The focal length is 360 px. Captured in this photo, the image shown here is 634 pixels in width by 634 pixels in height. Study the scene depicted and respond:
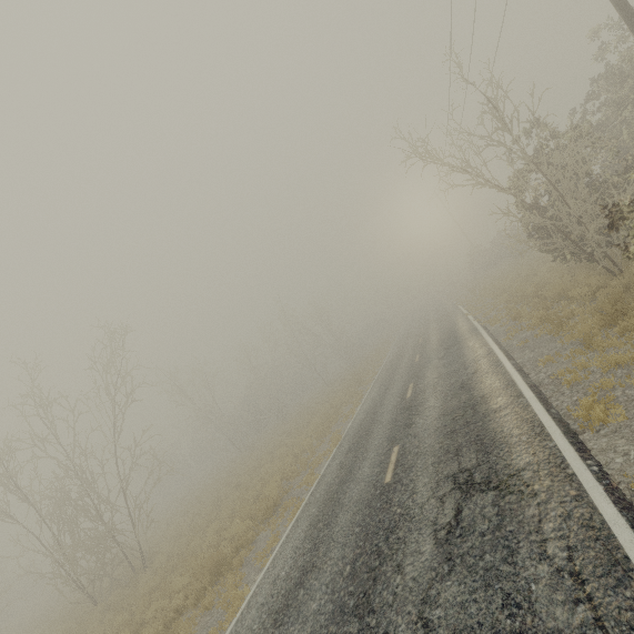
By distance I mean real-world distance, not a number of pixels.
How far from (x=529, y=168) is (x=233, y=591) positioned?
14864 mm

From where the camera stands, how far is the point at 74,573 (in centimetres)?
1618

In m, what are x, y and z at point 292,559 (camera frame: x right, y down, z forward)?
(-0.54, 5.47, 7.95)

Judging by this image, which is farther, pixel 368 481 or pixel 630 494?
pixel 368 481

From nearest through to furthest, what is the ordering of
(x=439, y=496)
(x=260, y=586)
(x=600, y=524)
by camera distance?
(x=600, y=524) → (x=439, y=496) → (x=260, y=586)

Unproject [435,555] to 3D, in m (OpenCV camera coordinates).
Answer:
(1.72, 3.44, 5.01)

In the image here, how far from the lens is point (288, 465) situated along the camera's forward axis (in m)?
17.3

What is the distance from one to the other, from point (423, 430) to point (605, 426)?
182 inches

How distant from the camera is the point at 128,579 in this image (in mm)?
16969

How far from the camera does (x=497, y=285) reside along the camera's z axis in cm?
2443

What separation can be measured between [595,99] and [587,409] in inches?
687

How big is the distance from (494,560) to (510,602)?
24.6 inches

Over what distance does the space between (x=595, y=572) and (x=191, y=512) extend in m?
24.0

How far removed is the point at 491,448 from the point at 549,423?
111 centimetres

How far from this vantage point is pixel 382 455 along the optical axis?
32.4ft

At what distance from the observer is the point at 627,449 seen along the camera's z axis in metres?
4.81

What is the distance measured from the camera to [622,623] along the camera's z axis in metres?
2.95

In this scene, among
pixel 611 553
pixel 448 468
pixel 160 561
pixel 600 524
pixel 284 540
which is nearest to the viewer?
pixel 611 553

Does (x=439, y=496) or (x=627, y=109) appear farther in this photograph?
(x=627, y=109)

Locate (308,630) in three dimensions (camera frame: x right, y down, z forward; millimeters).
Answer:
(-128, 4801, 5368)

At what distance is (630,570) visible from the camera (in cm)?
329

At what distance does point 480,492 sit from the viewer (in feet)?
18.7

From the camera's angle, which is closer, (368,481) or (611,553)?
(611,553)
